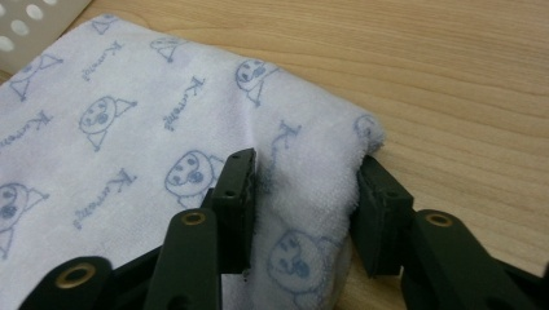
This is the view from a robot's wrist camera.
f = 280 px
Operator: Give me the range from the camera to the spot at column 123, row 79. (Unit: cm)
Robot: Close to 13 centimetres.
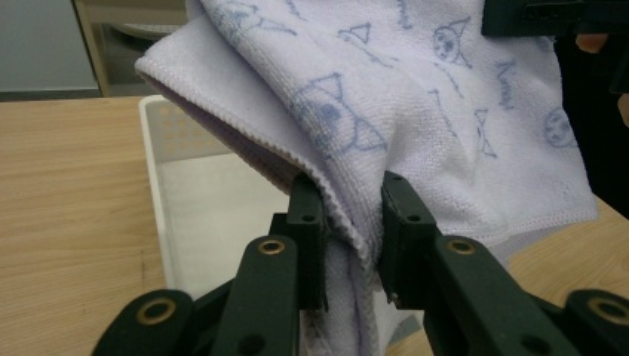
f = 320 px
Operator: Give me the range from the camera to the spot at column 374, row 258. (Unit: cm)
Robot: Close to 9 centimetres.
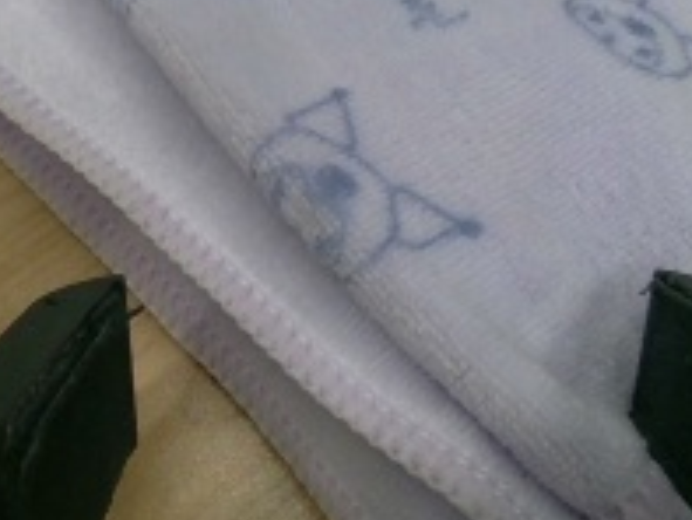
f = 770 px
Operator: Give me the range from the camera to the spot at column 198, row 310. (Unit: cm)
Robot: Close to 10 centimetres.
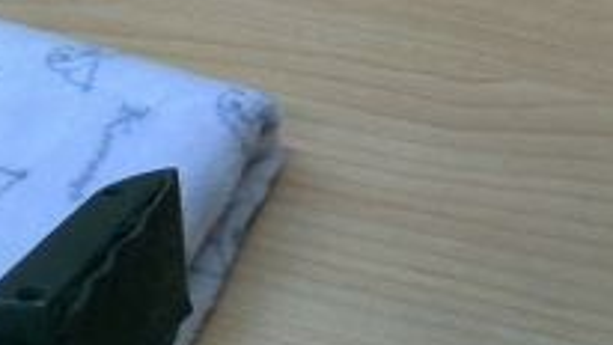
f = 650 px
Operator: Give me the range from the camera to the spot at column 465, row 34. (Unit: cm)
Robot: Close to 20 centimetres.
